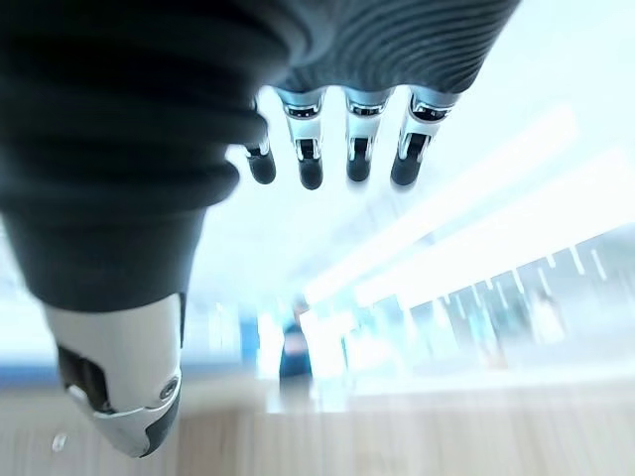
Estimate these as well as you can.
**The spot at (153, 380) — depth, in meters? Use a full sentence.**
The spot at (153, 380) has a depth from the camera of 0.098 meters.

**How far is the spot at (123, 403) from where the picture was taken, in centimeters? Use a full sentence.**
Along the camera's viewing axis, the spot at (123, 403) is 10.4 centimeters out.

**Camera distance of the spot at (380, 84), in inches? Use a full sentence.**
Along the camera's viewing axis, the spot at (380, 84) is 3.5 inches out.

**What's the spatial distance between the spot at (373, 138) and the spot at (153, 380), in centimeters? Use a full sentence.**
The straight-line distance between the spot at (373, 138) and the spot at (153, 380) is 14.4 centimeters.

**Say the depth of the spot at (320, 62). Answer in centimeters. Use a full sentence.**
The camera sees the spot at (320, 62) at a depth of 7.1 centimeters.

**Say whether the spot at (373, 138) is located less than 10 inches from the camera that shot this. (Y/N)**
Y

